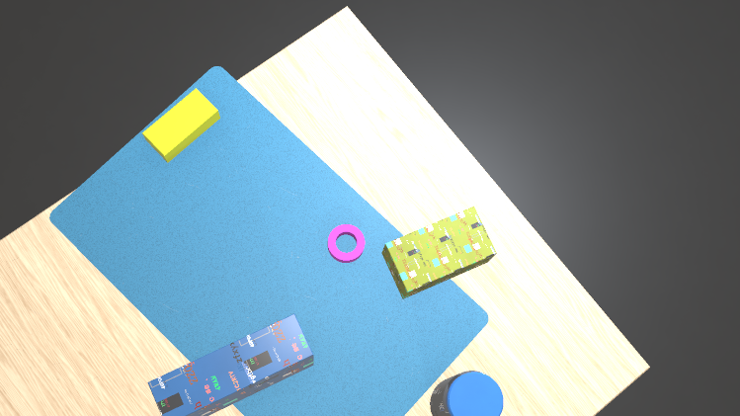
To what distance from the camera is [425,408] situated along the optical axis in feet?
3.942

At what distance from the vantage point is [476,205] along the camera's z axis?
4.221 feet

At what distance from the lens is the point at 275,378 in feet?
3.674

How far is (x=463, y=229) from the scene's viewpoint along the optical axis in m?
1.205

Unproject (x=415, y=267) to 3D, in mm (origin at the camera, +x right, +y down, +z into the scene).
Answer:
(64, 84, 1186)

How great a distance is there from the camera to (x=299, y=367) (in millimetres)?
1126

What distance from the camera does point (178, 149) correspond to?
1262 millimetres

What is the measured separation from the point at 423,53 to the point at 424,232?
1002 mm

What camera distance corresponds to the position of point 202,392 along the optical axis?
1.030 m

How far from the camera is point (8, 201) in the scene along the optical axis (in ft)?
6.368

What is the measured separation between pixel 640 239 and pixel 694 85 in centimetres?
44.0

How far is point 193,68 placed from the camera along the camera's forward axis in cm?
205.6

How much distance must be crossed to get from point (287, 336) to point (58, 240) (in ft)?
1.355

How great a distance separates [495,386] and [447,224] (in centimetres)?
25.2

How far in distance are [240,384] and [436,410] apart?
27.9 cm

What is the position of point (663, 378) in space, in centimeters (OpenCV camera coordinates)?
(67.6, 39.4, 193.0)

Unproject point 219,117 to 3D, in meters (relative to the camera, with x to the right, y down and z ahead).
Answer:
(-0.232, -0.140, 1.289)

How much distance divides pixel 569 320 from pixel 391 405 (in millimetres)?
295
